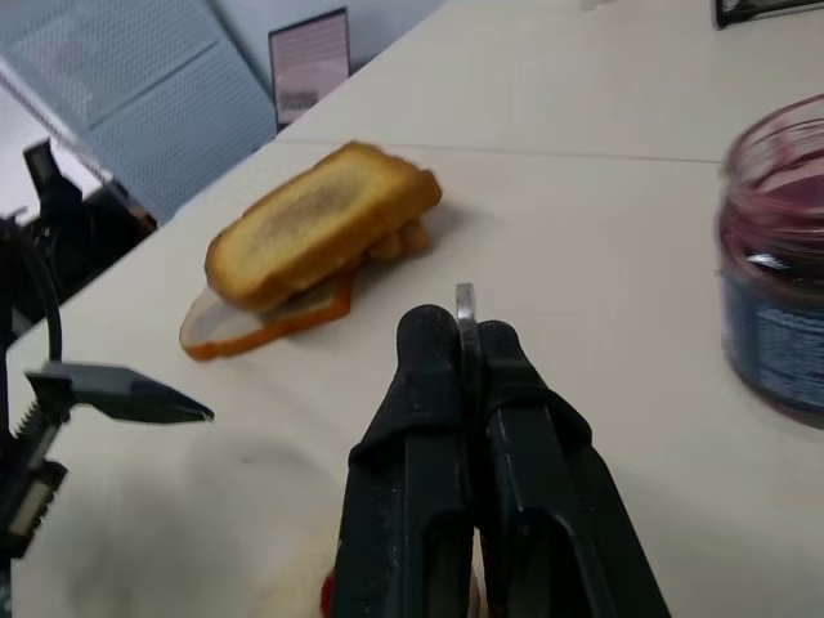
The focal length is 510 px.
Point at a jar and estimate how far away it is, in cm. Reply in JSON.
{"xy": [770, 219], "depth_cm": 13.2}
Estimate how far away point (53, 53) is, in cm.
115.8
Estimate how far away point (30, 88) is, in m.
1.154
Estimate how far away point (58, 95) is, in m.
1.190
